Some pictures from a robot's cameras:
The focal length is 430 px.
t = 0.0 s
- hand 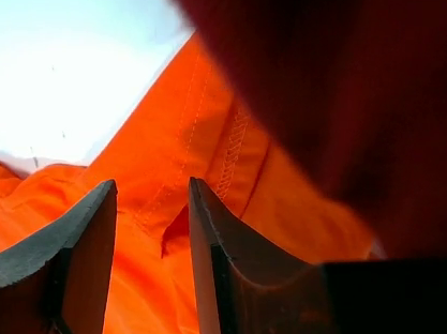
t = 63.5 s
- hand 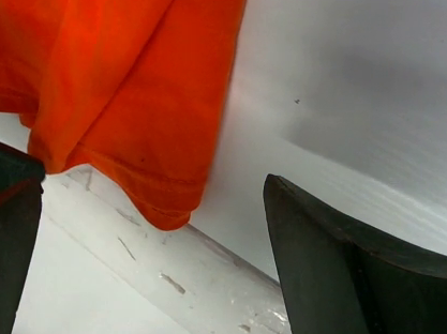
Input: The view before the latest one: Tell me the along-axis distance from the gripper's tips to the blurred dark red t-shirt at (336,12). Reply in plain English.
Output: The forward distance from the fingertips along the gripper's axis to the blurred dark red t-shirt at (336,12) is 42mm.
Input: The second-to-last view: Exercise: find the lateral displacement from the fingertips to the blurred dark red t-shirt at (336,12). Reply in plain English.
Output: For the fingers to line up with the blurred dark red t-shirt at (336,12), the hand should shift 63mm right.
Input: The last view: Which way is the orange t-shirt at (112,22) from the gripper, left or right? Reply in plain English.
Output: With the gripper as reference, the orange t-shirt at (112,22) sits to the left.
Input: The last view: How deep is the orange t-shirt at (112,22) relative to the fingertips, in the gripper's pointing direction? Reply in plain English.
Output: The gripper's remaining advance to be level with the orange t-shirt at (112,22) is 58mm.
